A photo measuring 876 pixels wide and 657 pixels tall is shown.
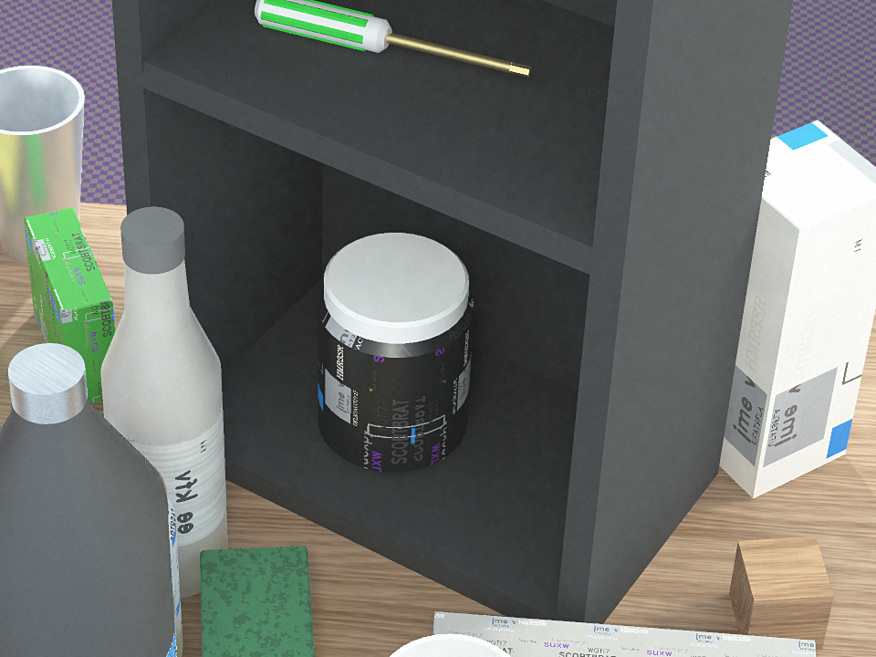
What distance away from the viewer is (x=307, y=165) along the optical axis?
136.4cm

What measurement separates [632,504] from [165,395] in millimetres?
247

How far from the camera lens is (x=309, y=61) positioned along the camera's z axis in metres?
1.173

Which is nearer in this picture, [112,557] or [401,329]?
[112,557]

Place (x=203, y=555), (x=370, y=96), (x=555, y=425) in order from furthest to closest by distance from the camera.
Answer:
(x=555, y=425)
(x=203, y=555)
(x=370, y=96)

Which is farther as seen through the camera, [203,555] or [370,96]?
[203,555]

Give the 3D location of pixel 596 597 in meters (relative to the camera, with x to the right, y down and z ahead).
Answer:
(0.082, 0.139, 1.232)

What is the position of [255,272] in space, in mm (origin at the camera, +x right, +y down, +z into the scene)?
(-104, -32, 1360)

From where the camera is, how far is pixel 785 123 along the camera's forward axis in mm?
2901

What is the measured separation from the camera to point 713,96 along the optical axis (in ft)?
3.565

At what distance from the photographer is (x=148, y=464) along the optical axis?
1.001 metres

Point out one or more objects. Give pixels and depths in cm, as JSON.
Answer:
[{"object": "jar", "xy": [394, 352], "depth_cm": 125.3}]

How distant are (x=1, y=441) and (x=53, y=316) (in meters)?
0.400

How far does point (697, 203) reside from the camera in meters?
1.127

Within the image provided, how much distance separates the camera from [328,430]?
4.313ft

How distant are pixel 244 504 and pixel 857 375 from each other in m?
0.346

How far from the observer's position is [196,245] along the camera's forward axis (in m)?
1.287

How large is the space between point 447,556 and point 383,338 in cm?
12.4
